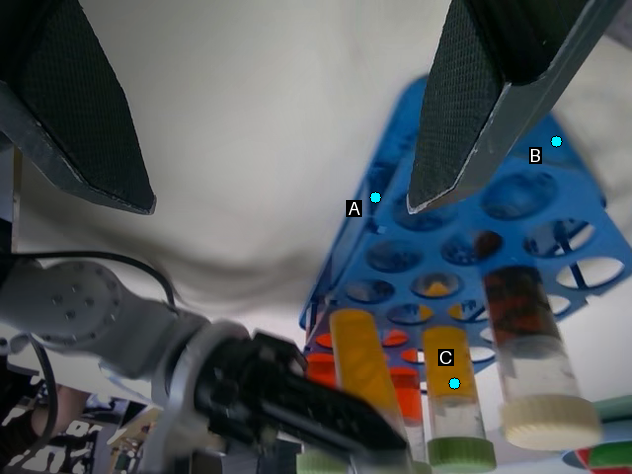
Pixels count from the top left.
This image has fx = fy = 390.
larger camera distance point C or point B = point C
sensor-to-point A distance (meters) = 0.20
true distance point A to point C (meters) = 0.12
